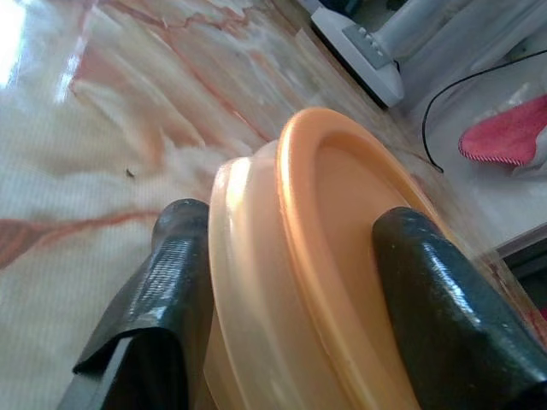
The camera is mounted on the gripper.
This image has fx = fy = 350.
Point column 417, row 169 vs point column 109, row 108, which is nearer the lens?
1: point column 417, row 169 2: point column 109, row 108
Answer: 2
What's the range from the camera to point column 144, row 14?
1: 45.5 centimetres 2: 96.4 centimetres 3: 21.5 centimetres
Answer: 3
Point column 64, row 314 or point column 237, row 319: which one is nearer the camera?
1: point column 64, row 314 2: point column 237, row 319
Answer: 2
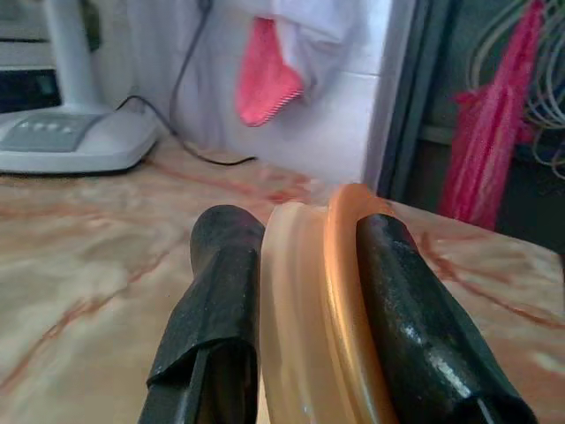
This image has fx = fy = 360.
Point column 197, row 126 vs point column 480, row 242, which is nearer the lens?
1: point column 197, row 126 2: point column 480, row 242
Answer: 2
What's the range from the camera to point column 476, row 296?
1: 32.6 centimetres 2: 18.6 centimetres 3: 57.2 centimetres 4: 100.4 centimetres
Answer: 1
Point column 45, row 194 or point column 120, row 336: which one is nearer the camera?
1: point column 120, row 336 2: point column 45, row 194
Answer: 1
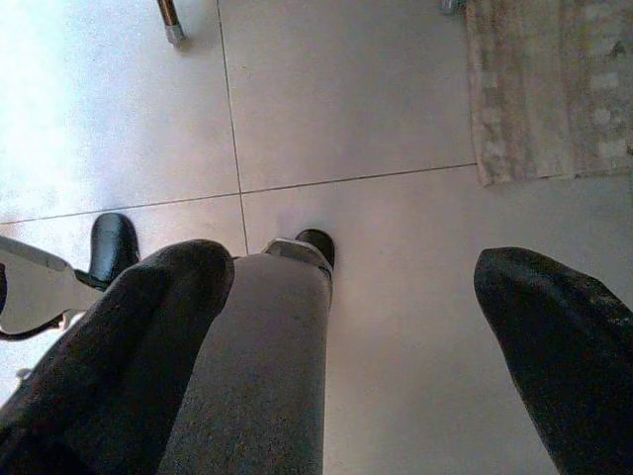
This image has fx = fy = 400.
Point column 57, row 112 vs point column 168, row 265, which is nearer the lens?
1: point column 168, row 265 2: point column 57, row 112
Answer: 1
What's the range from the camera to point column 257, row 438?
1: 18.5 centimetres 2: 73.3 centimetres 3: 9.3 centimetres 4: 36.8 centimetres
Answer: 3
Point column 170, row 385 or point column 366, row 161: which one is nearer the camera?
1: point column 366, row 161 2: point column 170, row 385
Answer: 2
